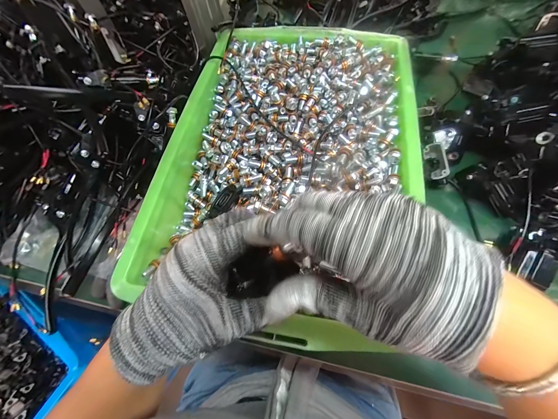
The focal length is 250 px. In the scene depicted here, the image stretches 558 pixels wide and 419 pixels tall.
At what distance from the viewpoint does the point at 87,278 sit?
33.2cm

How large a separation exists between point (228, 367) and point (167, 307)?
317mm

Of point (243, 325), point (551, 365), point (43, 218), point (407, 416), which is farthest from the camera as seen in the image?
point (407, 416)

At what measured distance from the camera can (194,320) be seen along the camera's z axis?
0.16 m

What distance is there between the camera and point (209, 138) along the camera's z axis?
0.35 m

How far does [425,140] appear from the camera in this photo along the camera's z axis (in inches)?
14.11

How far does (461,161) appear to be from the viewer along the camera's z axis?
38.9 centimetres

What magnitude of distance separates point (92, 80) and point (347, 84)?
33.6cm

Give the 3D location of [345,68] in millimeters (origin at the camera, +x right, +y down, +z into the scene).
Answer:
(95, -200, 348)

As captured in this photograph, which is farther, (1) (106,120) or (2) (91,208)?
(2) (91,208)

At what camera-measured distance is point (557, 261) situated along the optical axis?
28.2 cm

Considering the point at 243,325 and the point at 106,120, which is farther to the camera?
the point at 106,120

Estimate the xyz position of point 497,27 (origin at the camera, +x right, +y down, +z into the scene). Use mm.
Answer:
(446, -371, 501)

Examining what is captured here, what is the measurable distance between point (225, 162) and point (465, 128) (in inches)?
14.14

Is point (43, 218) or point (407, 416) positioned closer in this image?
point (43, 218)

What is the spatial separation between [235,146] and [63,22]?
0.27 m

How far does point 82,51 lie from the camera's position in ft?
1.10

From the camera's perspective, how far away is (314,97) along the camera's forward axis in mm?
341

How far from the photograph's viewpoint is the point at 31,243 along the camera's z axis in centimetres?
35.6

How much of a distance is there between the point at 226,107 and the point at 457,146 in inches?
14.21

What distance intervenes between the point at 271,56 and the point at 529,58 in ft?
1.33

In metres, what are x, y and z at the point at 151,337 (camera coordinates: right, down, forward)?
(-0.082, 0.082, 0.158)

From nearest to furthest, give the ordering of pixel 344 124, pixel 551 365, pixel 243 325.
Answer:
1. pixel 551 365
2. pixel 243 325
3. pixel 344 124
